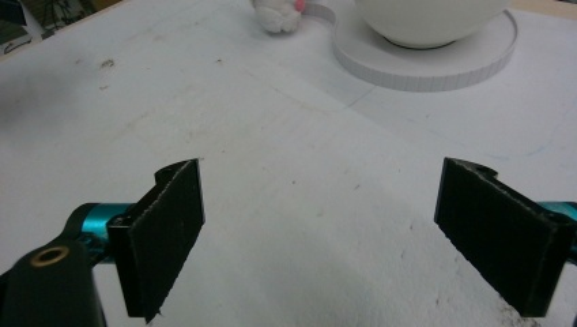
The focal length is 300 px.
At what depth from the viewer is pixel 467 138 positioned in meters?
0.213

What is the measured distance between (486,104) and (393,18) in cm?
9.9

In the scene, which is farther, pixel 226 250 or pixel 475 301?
pixel 226 250

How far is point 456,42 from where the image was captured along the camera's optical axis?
263 mm

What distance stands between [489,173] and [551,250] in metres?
0.026

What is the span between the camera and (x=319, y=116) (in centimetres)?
25.0

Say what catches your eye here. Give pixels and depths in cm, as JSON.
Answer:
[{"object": "bowl", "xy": [427, 21], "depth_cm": 22.3}]

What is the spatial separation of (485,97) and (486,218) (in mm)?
199

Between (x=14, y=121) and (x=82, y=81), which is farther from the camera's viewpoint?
(x=82, y=81)

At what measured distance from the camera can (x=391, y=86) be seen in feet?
0.842

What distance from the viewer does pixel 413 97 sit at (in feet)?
0.813

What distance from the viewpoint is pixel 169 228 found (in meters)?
0.079

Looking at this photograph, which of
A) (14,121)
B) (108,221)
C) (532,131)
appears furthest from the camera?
(14,121)

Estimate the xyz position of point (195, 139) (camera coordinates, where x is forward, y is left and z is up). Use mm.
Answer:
(252, 79, 20)

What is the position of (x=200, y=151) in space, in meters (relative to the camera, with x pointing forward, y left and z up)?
(0.242, 0.071, 0.009)

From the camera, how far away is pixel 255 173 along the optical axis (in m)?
0.221

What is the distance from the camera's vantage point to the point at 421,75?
0.796 ft

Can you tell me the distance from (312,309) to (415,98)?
18.5 centimetres
